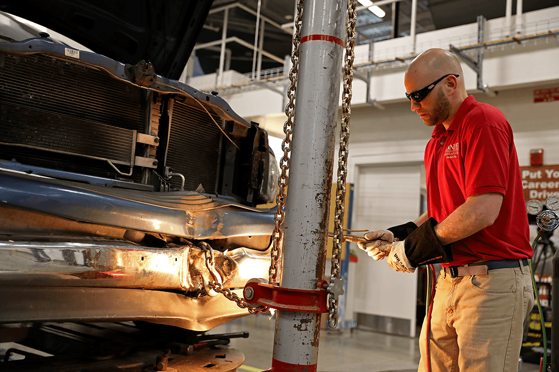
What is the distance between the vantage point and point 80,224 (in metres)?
1.94

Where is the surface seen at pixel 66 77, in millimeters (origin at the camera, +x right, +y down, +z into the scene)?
(-1032, -526, 2273)

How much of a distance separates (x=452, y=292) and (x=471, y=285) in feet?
0.33

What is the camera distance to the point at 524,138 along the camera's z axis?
18.8 feet

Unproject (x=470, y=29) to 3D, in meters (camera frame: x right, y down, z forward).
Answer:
(2.45, -2.01, 6.03)

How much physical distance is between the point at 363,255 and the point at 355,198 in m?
0.86

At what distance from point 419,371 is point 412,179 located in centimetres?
484

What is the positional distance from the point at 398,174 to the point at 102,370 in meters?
5.39

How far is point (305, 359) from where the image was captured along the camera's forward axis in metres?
1.43

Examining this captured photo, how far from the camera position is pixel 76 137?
2277mm

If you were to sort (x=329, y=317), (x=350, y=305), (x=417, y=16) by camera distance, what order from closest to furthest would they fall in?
(x=329, y=317) → (x=350, y=305) → (x=417, y=16)

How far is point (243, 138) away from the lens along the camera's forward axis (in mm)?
2982

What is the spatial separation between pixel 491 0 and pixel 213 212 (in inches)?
274

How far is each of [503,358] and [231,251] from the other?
1263mm

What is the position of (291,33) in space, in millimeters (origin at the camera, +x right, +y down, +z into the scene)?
(207, -2585, 7910)

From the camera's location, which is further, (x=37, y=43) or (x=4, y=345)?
(x=4, y=345)

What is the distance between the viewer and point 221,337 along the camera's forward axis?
2.78 m

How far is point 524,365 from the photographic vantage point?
14.0ft

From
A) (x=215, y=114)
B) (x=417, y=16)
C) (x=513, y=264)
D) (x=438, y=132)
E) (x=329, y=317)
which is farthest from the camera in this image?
(x=417, y=16)

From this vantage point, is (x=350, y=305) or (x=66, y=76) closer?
(x=66, y=76)

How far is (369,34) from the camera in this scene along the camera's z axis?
378 inches

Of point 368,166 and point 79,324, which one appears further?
point 368,166

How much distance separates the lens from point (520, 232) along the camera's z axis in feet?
5.72
